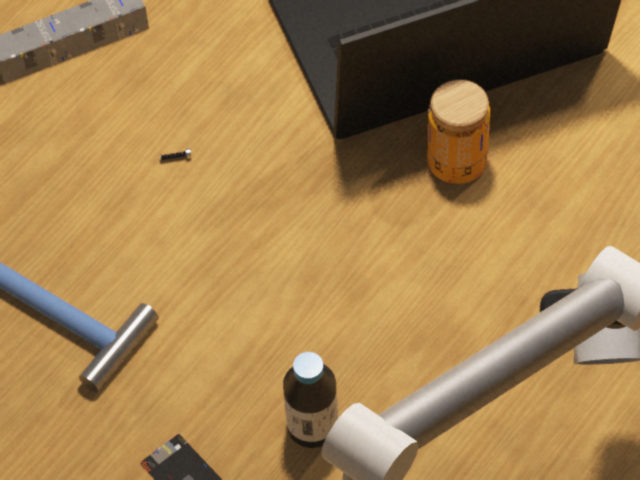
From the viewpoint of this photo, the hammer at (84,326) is 2.3 m away.
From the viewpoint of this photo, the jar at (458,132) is 2.3 m away.
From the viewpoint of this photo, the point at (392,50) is 2.3 m away.
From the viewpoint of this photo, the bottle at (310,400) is 2.1 m away.
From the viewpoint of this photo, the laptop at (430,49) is 2.3 m away.
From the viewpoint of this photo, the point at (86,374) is 2.2 m away.
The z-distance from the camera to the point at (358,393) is 2.3 m.
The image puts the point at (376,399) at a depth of 2.3 m.
